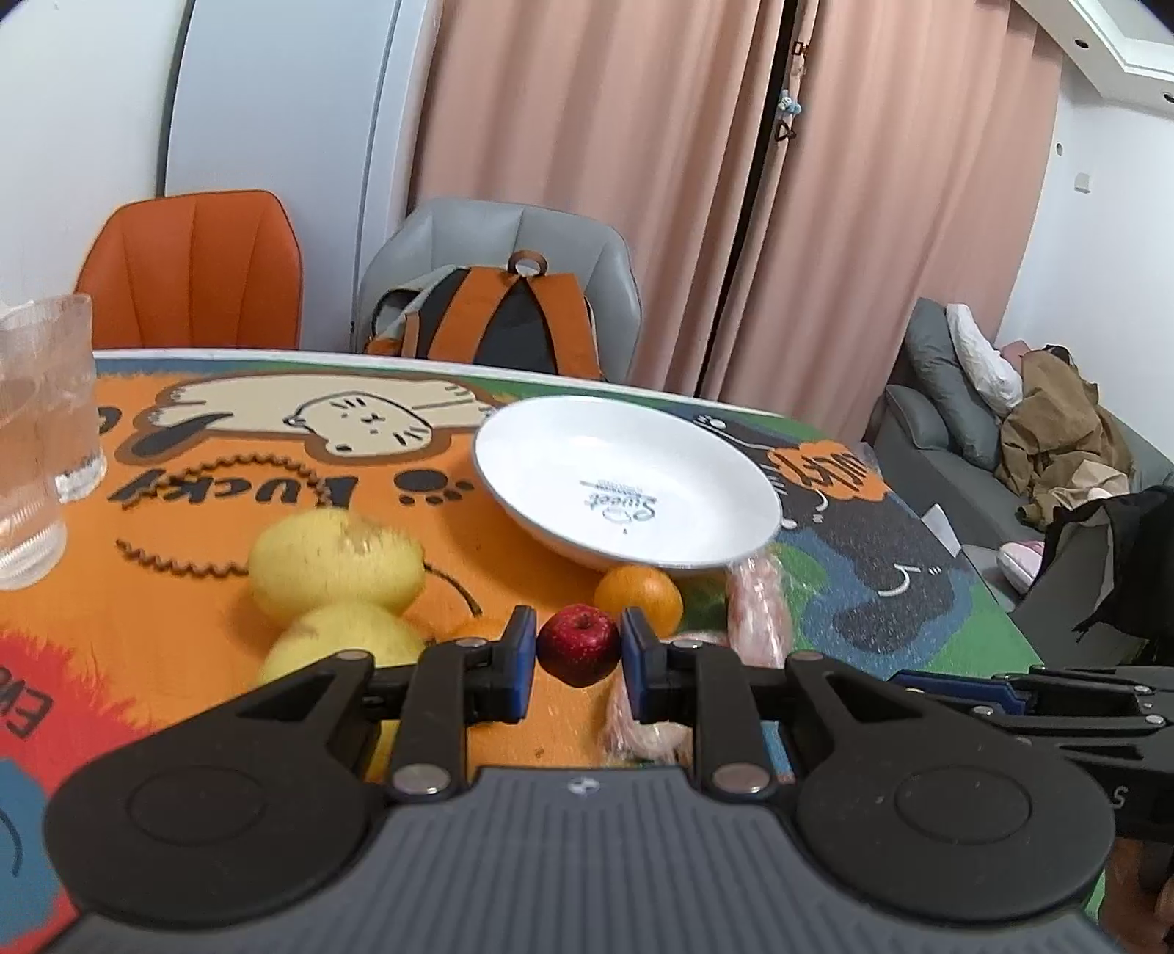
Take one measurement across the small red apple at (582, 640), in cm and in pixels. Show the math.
True size ≈ 2.0 cm
Opposite edges: (559, 679), (600, 611)
Size in the image = √((600 − 559)² + (679 − 611)²) = 79 px
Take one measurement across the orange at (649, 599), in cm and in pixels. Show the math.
True size ≈ 4.4 cm
Opposite edges: (601, 580), (682, 613)
Size in the image = √((682 − 601)² + (613 − 580)²) = 87 px
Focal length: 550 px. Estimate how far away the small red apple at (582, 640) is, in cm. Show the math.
Depth = focal length × true size ÷ size in the image = 550 × 2.0 ÷ 79 = 13.9 cm
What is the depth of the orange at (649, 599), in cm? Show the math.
Depth = focal length × true size ÷ size in the image = 550 × 4.4 ÷ 87 = 27.8 cm
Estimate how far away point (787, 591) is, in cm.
34.1
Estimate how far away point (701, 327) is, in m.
1.66
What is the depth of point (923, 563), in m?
0.41
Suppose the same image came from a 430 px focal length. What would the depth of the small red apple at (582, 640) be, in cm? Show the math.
Depth = focal length × true size ÷ size in the image = 430 × 2.0 ÷ 79 = 10.9 cm
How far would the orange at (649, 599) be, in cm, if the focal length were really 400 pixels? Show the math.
Depth = focal length × true size ÷ size in the image = 400 × 4.4 ÷ 87 = 20.2 cm
